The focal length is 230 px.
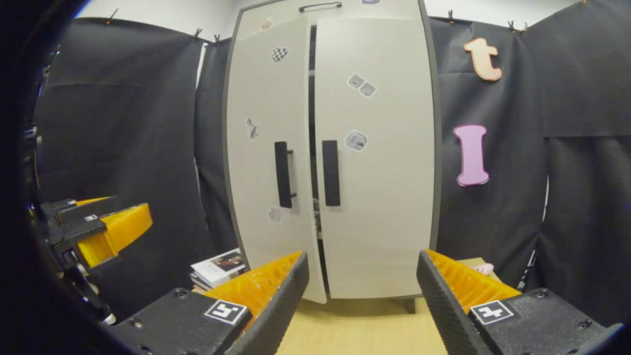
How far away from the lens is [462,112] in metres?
0.83

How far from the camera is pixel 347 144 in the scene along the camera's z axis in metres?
0.44

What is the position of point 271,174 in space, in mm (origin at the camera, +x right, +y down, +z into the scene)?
(-99, -7, 508)

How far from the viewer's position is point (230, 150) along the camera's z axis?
56.1 cm

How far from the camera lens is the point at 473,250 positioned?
893 mm

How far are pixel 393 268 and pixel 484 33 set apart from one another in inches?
49.66

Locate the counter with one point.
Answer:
[364, 353]

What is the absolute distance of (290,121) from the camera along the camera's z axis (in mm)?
459

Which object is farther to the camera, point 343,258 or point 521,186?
point 521,186

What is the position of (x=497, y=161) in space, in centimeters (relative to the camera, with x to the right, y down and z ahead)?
(82.5, -7.5, 79.5)

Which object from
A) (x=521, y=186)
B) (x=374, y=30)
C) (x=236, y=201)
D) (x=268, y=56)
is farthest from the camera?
(x=521, y=186)

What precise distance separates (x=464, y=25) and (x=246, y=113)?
114.2cm

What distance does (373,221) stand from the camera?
0.47 m

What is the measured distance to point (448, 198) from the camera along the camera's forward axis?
0.91 metres

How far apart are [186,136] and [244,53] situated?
30.64 inches

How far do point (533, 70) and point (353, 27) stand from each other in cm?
100.2

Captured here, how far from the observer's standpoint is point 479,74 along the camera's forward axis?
751 millimetres

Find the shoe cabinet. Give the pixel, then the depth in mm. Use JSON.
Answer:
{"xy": [332, 148], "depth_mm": 447}

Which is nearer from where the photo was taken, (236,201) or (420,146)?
(420,146)
